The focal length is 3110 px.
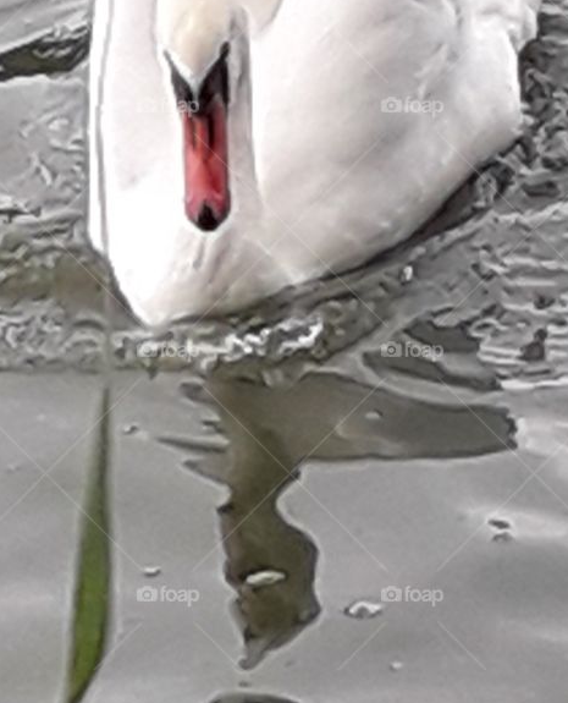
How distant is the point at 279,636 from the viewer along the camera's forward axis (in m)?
6.26

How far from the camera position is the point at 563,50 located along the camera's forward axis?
27.5ft

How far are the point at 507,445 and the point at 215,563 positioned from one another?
723mm

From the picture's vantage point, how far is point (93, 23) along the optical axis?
8.18 metres

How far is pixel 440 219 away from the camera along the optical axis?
771cm

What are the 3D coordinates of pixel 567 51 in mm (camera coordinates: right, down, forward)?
(766, -809, 8367)

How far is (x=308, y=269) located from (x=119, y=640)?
1467 millimetres

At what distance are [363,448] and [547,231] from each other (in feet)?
3.04

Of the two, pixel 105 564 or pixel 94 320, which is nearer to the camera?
pixel 105 564

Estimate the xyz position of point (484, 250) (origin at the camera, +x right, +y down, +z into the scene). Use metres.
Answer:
(0.49, -0.25, 7.54)

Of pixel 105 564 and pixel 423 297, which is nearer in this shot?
pixel 105 564

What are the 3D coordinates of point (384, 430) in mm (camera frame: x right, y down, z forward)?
(224, 177, 6955)

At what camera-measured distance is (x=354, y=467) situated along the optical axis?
6.84 meters

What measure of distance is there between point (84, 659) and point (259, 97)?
18.5ft

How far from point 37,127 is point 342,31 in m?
1.14

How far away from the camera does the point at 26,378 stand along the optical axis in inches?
281

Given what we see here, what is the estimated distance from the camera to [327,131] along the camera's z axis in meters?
7.43

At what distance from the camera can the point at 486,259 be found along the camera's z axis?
24.6ft

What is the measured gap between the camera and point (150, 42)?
7.51 metres

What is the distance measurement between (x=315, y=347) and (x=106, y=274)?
51.8 inches
